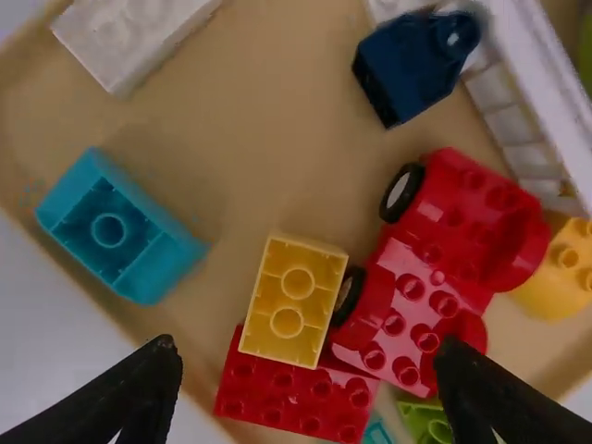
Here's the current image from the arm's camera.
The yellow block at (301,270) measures three centimetres across.
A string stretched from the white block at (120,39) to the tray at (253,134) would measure six centimetres.
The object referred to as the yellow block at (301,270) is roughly five centimetres long.
